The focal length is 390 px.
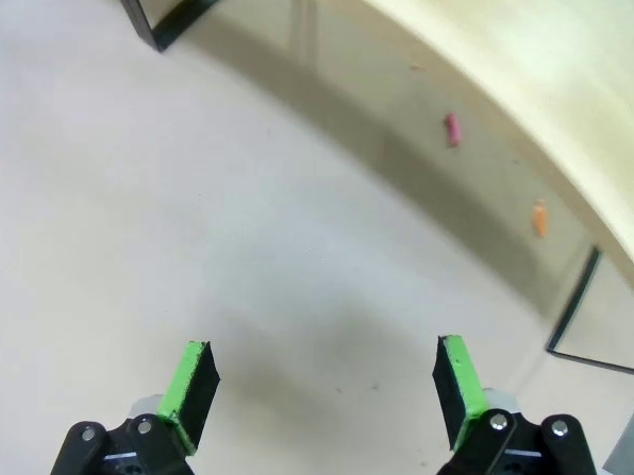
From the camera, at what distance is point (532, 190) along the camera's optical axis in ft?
0.904

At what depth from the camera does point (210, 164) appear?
0.248 meters

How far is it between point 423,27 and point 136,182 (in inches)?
8.33

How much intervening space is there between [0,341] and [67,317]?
75 millimetres

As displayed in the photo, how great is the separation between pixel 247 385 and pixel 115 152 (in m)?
0.187

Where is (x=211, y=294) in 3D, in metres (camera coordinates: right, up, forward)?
(-0.069, -0.037, 0.242)

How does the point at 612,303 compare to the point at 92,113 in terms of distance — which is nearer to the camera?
the point at 92,113

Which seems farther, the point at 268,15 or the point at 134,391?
the point at 268,15

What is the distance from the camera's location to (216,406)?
0.236 meters

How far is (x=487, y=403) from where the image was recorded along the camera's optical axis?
9.0cm

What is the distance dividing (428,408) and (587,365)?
0.538 ft

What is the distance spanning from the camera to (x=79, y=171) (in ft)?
0.780

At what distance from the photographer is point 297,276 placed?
249 millimetres

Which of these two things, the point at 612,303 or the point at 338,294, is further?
the point at 612,303

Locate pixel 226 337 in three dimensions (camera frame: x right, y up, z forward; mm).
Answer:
(-60, -65, 241)

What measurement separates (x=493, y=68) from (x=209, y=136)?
19.6 centimetres

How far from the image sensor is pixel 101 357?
9.04 inches

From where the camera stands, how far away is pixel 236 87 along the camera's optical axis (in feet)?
0.836

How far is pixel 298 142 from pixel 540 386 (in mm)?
272

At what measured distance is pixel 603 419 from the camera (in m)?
0.268

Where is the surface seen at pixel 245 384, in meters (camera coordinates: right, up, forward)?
(-0.048, -0.098, 0.240)
